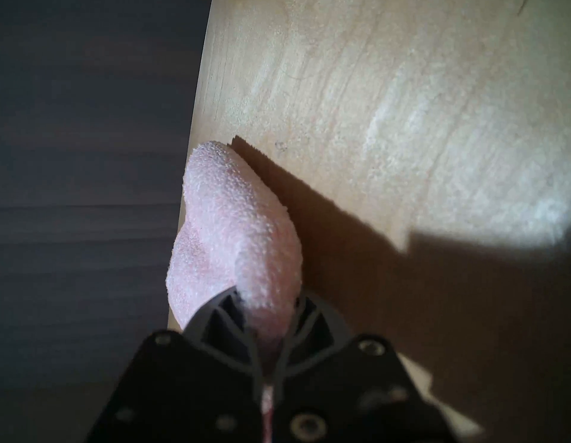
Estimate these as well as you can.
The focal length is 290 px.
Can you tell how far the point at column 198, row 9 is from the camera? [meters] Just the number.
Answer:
0.649
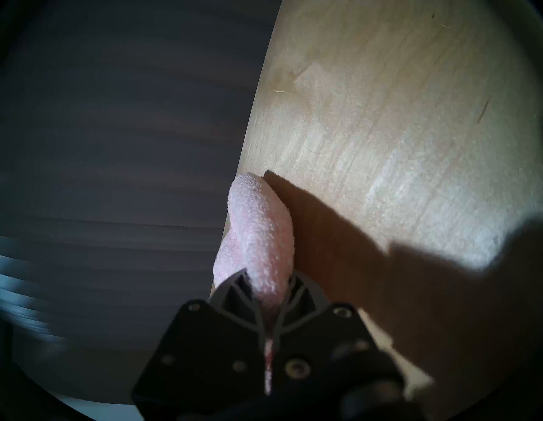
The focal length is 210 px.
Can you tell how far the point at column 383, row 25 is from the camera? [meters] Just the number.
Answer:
0.087
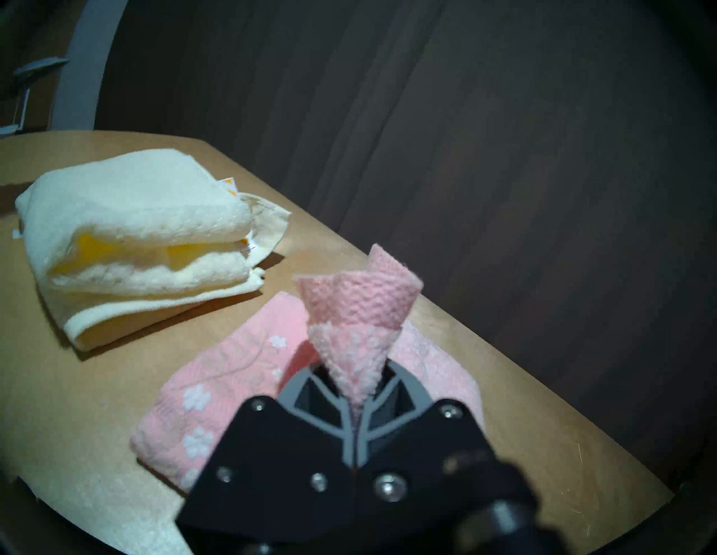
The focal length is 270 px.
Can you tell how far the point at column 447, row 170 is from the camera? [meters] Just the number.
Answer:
0.834
